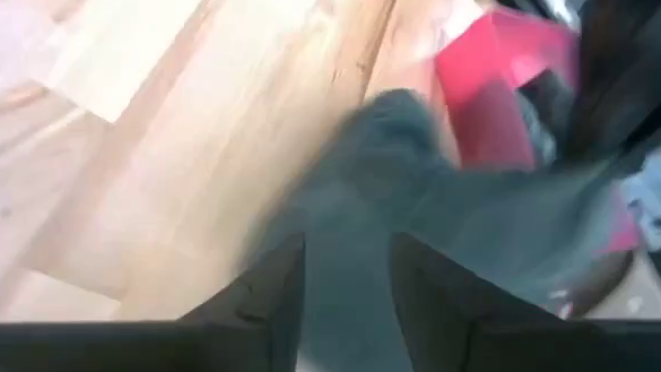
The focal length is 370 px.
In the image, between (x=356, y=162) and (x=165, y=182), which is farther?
(x=356, y=162)

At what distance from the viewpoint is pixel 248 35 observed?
25.1 cm

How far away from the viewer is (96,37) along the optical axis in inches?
7.65

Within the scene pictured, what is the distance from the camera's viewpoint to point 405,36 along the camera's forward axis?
35.4 centimetres

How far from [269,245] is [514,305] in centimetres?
17.5

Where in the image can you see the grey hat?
[411, 205]

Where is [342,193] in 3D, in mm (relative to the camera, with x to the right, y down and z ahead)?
(8, 5, 241)

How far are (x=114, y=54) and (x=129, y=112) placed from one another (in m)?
0.034

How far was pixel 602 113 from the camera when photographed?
14.6 centimetres

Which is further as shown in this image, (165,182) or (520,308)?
(165,182)

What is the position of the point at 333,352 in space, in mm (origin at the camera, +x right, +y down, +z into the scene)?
(2, 90, 200)

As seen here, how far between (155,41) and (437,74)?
0.266 m

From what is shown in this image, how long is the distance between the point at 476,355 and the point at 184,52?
8.87 inches

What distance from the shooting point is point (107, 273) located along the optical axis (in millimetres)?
175

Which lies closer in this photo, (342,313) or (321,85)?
(342,313)

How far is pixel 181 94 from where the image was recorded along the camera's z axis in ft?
0.706

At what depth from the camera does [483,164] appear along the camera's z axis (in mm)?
343

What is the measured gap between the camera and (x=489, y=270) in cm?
17.8
